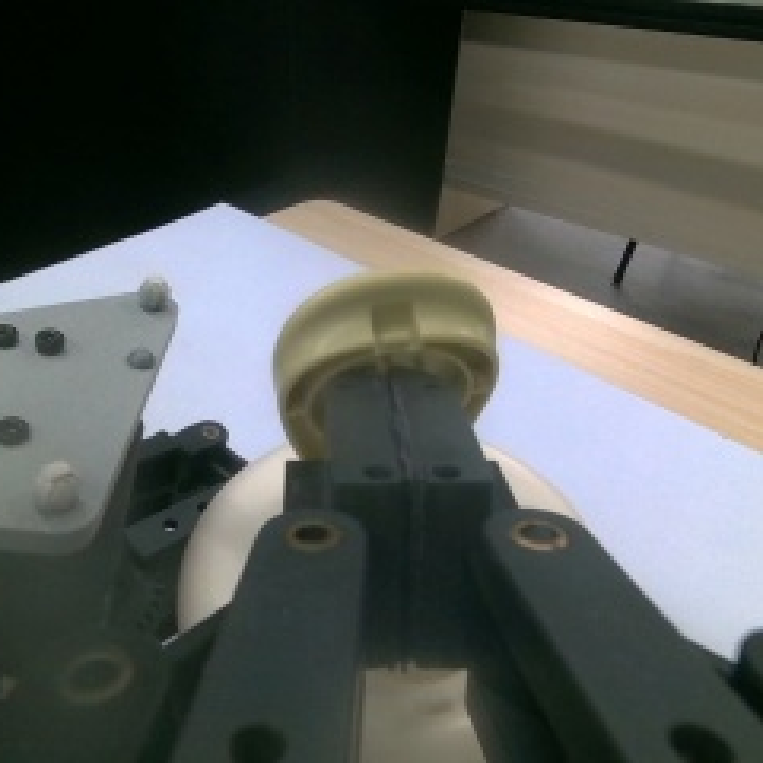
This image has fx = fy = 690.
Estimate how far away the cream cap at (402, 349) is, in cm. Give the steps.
Physical size ~ 3.6 cm
Endpoints: (275, 379), (495, 328)
Apparent size = sqrt((495 - 275)**2 + (379 - 328)**2) = 226 px
Depth = focal length * physical size / apparent size = 690 * 3.6 / 226 = 11.0 cm
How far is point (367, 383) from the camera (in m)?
0.100
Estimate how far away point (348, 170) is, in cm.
118.9
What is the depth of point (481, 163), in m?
1.587
